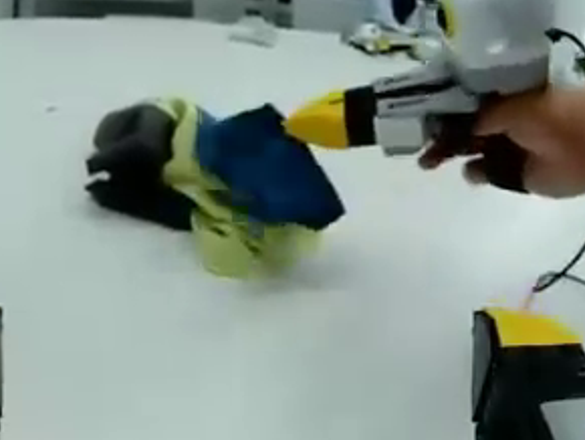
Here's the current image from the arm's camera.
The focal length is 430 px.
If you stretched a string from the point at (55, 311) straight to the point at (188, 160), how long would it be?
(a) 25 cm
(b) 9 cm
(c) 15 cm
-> c
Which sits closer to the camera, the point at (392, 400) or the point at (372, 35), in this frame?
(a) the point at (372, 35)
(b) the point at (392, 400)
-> b
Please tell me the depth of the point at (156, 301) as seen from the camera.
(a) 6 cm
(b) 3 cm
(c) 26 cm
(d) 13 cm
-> c
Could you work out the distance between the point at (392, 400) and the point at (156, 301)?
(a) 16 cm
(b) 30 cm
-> a
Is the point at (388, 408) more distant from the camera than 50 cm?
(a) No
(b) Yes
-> a
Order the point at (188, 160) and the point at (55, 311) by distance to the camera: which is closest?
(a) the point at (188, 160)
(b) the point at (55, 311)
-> b
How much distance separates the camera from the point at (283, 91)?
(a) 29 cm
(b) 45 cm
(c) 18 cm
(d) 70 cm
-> d
